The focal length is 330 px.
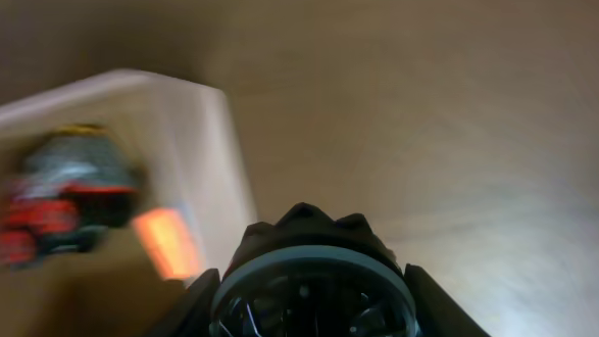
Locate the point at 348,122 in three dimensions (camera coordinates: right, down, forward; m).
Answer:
(0.037, -0.035, 0.253)

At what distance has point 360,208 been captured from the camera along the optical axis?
260mm

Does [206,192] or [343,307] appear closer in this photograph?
[343,307]

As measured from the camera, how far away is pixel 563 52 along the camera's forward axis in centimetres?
22.6

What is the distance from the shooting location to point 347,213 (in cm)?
26.2

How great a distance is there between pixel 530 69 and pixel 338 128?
14.1 centimetres

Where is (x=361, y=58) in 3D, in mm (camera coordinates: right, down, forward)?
(46, -82, 245)

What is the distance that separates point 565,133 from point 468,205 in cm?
8.3

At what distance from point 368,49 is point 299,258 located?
20.9 cm

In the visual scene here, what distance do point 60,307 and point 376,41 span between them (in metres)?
0.336

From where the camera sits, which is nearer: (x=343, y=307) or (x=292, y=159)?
(x=343, y=307)

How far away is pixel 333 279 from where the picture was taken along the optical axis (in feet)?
0.237

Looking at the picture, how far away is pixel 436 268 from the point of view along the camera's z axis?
0.847ft

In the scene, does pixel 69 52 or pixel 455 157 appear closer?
pixel 455 157

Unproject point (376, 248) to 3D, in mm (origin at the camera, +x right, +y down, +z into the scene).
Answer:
(18, 18, 76)

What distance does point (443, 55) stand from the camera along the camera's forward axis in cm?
23.7

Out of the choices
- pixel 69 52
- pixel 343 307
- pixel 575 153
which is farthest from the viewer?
pixel 69 52

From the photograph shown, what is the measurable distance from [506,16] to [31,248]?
36.8 cm

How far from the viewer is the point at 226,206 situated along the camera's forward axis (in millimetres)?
269

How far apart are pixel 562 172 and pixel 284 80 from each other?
0.706 feet

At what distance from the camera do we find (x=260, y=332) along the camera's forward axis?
0.244 ft

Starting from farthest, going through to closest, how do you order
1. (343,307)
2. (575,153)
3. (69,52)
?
1. (69,52)
2. (575,153)
3. (343,307)

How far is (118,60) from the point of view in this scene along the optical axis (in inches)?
10.72
